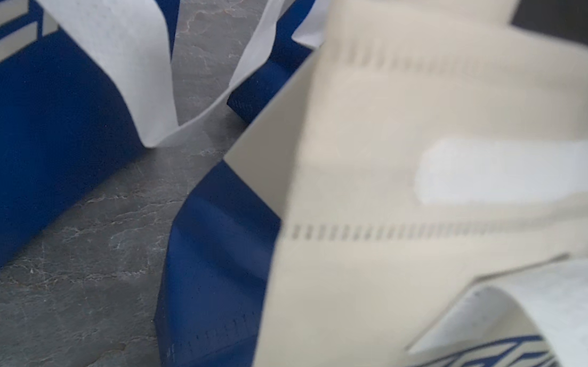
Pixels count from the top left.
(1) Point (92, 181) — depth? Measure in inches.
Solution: about 8.9 in
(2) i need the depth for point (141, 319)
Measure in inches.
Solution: about 9.5 in
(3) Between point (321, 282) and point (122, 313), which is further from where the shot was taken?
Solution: point (122, 313)
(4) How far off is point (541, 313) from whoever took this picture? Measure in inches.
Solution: about 2.5 in
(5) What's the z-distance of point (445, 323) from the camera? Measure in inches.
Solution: about 2.9 in
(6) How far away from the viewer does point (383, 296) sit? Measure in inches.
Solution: about 2.6 in
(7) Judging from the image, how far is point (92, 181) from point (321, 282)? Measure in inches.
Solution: about 8.5 in
